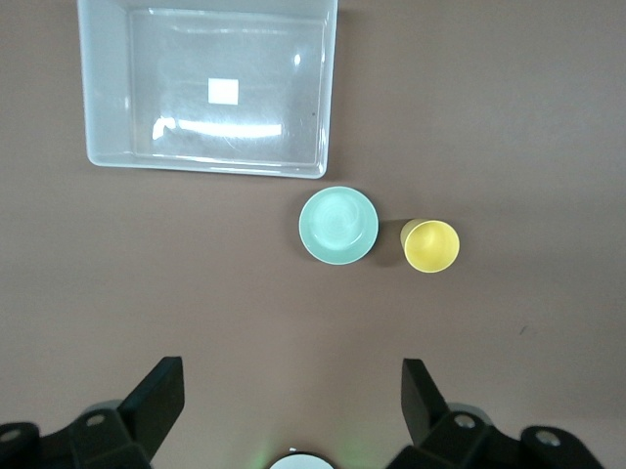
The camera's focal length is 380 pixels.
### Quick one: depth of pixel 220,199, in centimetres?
60.8 cm from the camera.

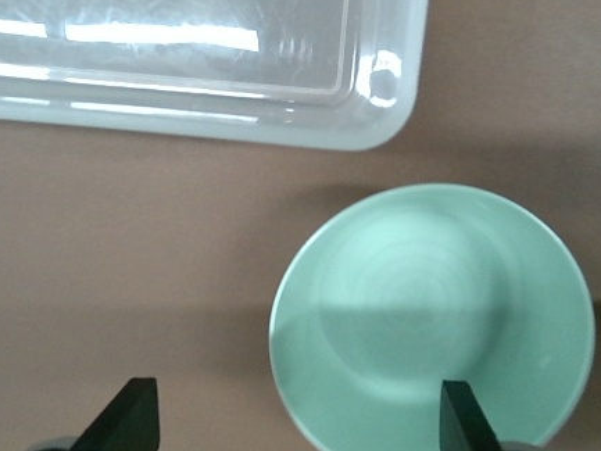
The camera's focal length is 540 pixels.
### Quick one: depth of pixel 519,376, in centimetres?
21.9 cm from the camera.

